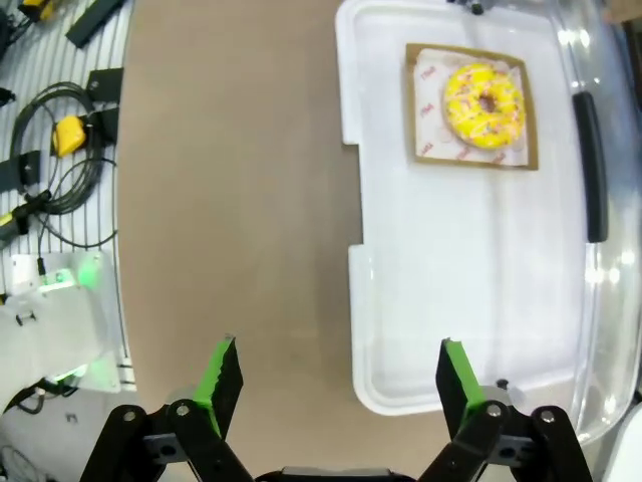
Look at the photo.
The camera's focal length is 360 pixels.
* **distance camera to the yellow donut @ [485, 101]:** 33.1 cm.
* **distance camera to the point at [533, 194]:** 36.5 cm.
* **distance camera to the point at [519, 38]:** 35.1 cm.
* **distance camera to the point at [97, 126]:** 48.8 cm.
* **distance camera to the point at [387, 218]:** 36.8 cm.
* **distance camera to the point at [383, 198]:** 36.7 cm.
